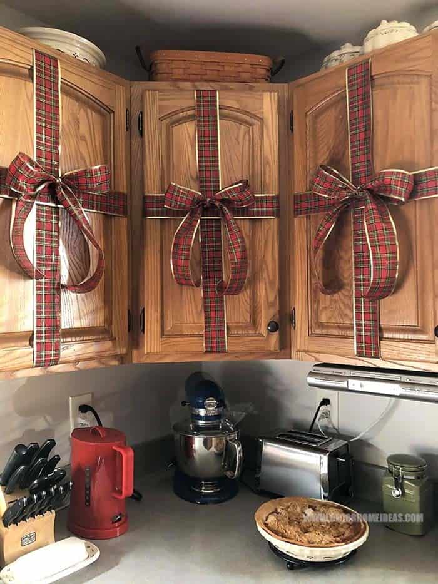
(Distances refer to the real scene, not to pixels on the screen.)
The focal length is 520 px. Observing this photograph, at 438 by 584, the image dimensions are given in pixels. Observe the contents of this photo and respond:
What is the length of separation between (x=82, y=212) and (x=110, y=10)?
2.05ft

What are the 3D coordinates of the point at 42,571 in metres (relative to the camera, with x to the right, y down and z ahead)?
(-0.37, 0.59, 1.08)

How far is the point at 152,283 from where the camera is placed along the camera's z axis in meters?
1.32

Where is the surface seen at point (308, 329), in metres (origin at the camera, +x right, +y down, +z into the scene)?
(0.23, 0.10, 1.33)

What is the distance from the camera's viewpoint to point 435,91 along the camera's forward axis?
110cm

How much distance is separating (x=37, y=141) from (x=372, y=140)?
0.75 m

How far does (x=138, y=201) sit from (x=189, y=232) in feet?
0.55

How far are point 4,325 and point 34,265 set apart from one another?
0.14 m

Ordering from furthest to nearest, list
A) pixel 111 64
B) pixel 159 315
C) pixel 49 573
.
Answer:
pixel 111 64, pixel 159 315, pixel 49 573

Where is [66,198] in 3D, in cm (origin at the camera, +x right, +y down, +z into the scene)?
(-34, -21, 114)

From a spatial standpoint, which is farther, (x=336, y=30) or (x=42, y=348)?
(x=336, y=30)

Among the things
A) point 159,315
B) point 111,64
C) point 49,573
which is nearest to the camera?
point 49,573

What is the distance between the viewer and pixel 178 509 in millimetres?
1452

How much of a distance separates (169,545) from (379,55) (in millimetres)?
1265

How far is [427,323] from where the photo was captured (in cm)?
112

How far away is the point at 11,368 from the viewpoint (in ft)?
3.57

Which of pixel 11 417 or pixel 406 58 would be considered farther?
pixel 11 417

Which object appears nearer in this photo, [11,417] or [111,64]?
[11,417]

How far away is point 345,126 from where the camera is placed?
1247 mm

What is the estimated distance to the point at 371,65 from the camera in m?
1.20

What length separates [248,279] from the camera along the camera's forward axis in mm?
1350

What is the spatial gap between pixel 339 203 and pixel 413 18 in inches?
24.6

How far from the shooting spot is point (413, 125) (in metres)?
1.13
